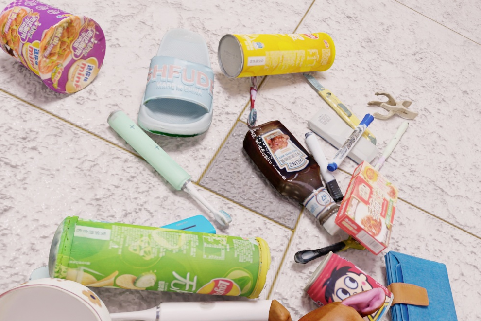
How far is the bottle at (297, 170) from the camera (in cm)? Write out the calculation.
Edges: (249, 128), (340, 229)
Actual span parallel to the image plane ≈ 19.8 cm
Apparent span = √((340 - 249)² + (229 - 128)²) = 136 px
Focal length ≈ 450 px
Distance from the camera = focal length · actual span / apparent span = 450 · 19.8 / 136 = 65.5 cm
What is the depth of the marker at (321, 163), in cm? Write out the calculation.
Edges: (307, 132), (339, 202)
Actual span parallel to the image plane ≈ 12.0 cm
Apparent span = √((339 - 307)² + (202 - 132)²) = 77 px
Distance from the camera = focal length · actual span / apparent span = 450 · 12.0 / 77 = 70.1 cm
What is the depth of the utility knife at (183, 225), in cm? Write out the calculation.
Edges: (32, 271), (212, 224)
Actual span parallel to the image plane ≈ 21.5 cm
Apparent span = √((212 - 32)² + (271 - 224)²) = 186 px
Distance from the camera = focal length · actual span / apparent span = 450 · 21.5 / 186 = 52.0 cm
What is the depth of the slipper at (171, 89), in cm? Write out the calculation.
Edges: (177, 28), (176, 137)
Actual span parallel to the image plane ≈ 16.4 cm
Apparent span = √((177 - 176)² + (137 - 28)²) = 109 px
Distance from the camera = focal length · actual span / apparent span = 450 · 16.4 / 109 = 67.7 cm
